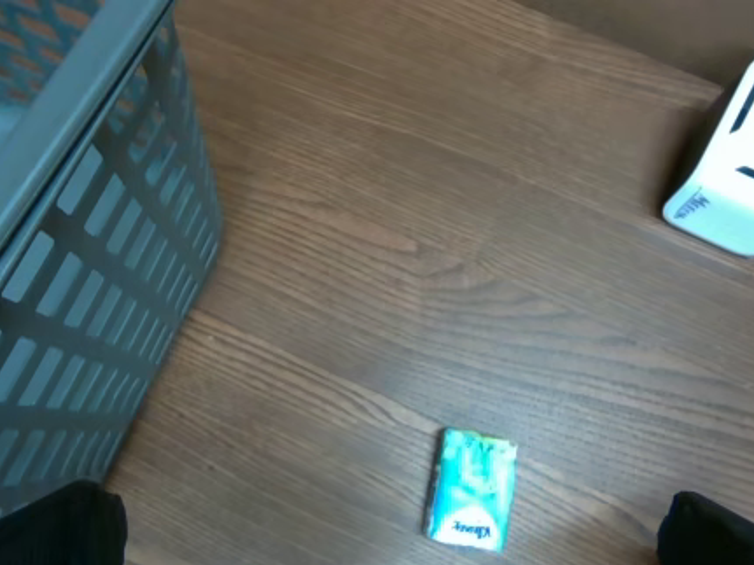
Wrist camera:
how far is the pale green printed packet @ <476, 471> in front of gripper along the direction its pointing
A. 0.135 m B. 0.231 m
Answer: B
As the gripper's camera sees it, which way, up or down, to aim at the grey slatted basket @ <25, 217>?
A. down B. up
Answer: B
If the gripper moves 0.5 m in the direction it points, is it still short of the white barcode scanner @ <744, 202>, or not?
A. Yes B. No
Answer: B
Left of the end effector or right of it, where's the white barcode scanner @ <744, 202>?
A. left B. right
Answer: B
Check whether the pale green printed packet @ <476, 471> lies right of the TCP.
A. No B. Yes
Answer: B
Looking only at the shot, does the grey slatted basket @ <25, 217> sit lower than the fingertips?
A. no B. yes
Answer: A
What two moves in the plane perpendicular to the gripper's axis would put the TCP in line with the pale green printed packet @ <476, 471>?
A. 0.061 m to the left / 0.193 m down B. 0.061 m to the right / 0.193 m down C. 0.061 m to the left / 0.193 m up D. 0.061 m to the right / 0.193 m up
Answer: B
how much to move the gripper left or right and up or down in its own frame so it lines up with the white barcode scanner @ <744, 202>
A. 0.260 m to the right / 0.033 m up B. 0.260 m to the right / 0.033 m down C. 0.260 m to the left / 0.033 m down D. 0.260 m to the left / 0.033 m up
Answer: B
